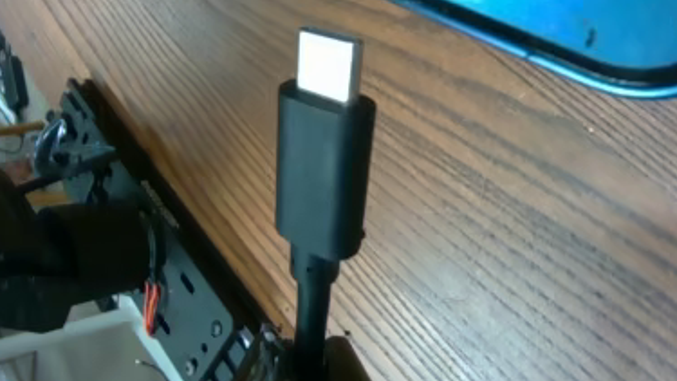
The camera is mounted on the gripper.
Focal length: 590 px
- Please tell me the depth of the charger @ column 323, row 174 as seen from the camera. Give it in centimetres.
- Approximately 8.2cm.
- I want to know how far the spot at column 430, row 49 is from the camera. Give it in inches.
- Approximately 11.3in.
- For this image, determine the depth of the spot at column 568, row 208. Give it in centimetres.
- Approximately 25.7cm.
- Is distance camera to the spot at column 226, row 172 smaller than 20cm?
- No.
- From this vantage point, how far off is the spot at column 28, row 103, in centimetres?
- Approximately 211.3cm.
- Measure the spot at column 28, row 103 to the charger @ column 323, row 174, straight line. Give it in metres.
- Approximately 2.359m.
